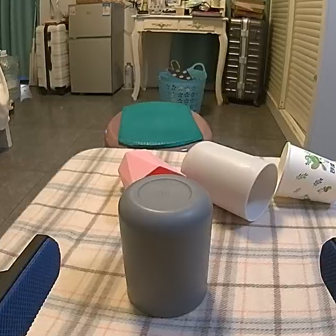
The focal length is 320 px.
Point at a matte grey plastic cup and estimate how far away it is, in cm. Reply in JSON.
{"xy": [165, 246], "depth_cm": 20.9}
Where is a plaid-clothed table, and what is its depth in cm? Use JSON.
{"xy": [253, 312], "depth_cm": 24.3}
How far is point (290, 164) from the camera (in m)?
0.374
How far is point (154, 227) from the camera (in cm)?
20.5
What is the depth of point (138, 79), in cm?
263.7
